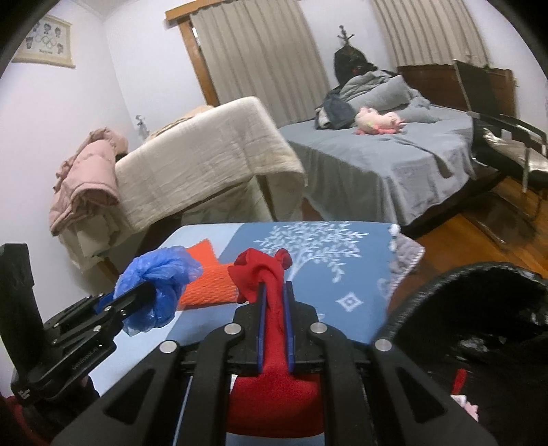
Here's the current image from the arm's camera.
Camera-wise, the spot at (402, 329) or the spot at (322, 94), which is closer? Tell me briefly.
The nearer one is the spot at (402, 329).

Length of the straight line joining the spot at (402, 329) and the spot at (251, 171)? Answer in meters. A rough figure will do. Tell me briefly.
My estimate is 0.65 m.

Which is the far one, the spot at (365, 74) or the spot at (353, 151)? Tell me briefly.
That would be the spot at (365, 74).

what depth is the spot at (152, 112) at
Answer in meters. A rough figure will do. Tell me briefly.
The camera is 1.93 m from the spot at (152, 112).

